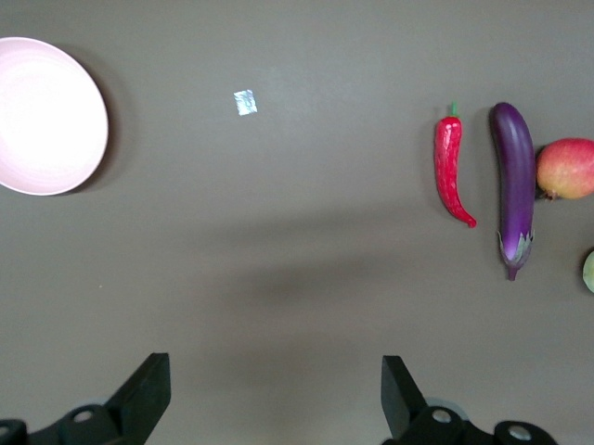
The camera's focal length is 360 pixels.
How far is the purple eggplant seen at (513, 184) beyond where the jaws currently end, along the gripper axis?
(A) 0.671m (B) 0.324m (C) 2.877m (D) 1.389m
B
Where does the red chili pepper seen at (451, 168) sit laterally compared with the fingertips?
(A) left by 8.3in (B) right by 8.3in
B
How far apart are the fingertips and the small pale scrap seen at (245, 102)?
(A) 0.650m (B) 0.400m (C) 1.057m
B
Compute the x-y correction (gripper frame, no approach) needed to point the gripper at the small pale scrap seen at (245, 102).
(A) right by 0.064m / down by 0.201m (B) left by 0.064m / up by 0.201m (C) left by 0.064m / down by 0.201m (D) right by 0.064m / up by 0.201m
B
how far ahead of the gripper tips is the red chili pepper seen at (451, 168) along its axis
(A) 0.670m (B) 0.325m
B
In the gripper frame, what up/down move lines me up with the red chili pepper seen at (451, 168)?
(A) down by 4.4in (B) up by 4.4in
B
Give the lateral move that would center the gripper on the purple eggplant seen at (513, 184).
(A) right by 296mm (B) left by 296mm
A
